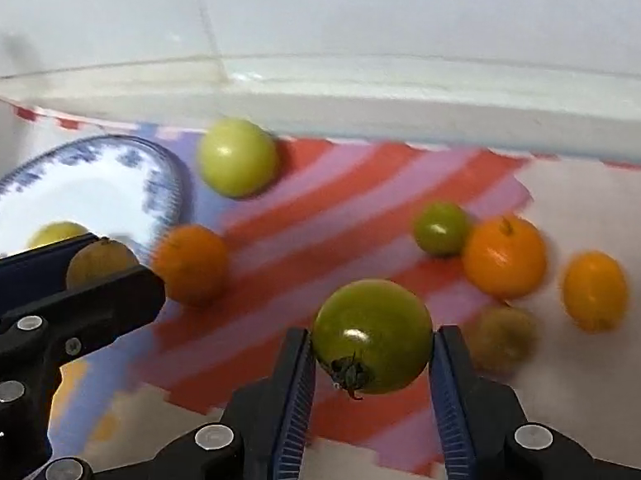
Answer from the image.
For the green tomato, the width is 28mm.
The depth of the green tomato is 107mm.
